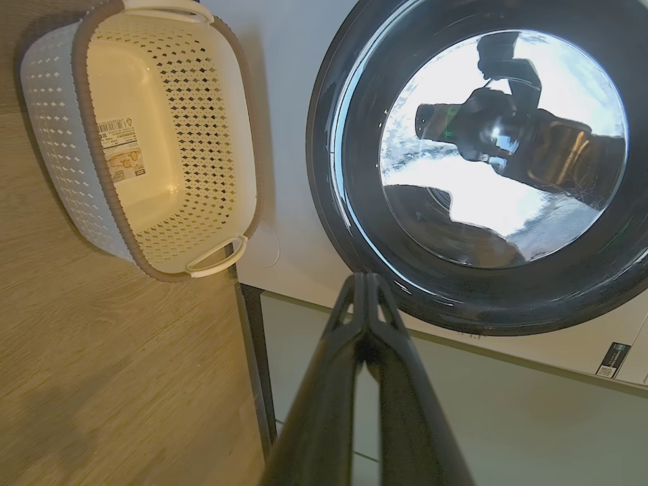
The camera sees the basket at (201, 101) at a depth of 49.9 cm.
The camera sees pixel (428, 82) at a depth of 41.7 cm.
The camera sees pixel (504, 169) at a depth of 41.5 cm.
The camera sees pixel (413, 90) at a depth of 42.8 cm.
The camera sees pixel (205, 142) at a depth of 52.9 cm.
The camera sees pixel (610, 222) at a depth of 36.4 cm.
